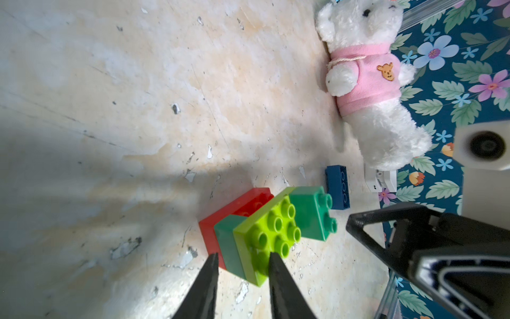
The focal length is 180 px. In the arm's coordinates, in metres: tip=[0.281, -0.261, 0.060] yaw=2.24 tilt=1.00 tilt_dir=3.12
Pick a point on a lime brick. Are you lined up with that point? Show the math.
Lime brick: at (265, 230)
Spot straight below the gripper: (246, 261)
Gap right in the image: about 0.009 m
Gap up in the image: about 0.015 m
Image right, in the arm's axes = (cos(yaw), sin(yaw)) = (cos(2.24), sin(2.24)) = (-0.620, 0.784)
Image up, in the arm's axes = (-sin(yaw), cos(yaw)) = (-0.784, -0.620)
Move = gap right * image right + gap up * image up = 0.009 * (-0.620, 0.784) + 0.015 * (-0.784, -0.620) = (-0.017, -0.002) m
Target = tip + move = (0.281, -0.261) + (-0.017, -0.002) = (0.264, -0.263) m
Length of the move = sqrt((-0.017)^2 + (-0.002)^2) = 0.017 m
Lined up (within 0.02 m)? 0.017 < 0.02, so yes
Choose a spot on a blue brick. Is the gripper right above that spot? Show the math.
Blue brick: at (338, 187)
Spot straight below the gripper: (246, 261)
Gap right in the image: about 0.224 m
Gap up in the image: about 0.053 m
Image right, in the arm's axes = (cos(yaw), sin(yaw)) = (cos(2.24), sin(2.24)) = (-0.620, 0.784)
Image up, in the arm's axes = (-sin(yaw), cos(yaw)) = (-0.784, -0.620)
Move = gap right * image right + gap up * image up = 0.224 * (-0.620, 0.784) + 0.053 * (-0.784, -0.620) = (-0.180, 0.143) m
Target = tip + move = (0.281, -0.261) + (-0.180, 0.143) = (0.101, -0.118) m
Length of the move = sqrt((-0.180)^2 + 0.143^2) = 0.230 m
Lined up (within 0.02 m)? 0.230 >= 0.02, so no
